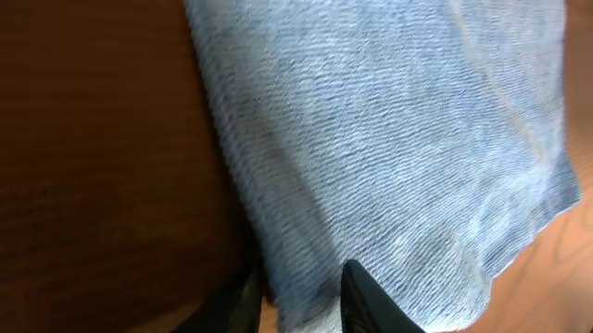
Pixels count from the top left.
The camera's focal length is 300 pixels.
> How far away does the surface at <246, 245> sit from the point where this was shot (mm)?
95 millimetres.
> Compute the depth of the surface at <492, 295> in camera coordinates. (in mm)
209 millimetres.
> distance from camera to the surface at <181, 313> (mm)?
86 millimetres.
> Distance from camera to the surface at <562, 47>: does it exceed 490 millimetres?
No.
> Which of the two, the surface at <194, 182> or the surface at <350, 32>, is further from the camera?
The surface at <350, 32>.
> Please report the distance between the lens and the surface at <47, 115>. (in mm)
66 millimetres.
